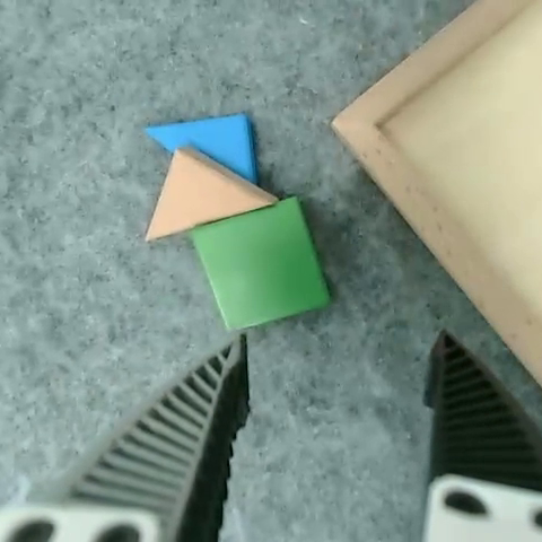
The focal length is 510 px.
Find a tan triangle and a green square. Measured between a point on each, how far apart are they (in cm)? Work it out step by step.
Tan triangle: at (202, 192), depth ~ 14.3 cm
Green square: at (260, 259), depth ~ 14.3 cm
Offset across the image ~ 2.5 cm
Depth offset = 14.3 - 14.3 = 0.0 cm
Total distance = sqrt(offset across the image**2 + depth offset**2) = sqrt(2.5**2 + 0.0**2) = 2.5 cm
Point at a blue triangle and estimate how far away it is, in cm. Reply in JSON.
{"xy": [225, 138], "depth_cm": 15.0}
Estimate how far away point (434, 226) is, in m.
0.141
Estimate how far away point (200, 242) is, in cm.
14.5
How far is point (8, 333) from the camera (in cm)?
16.8
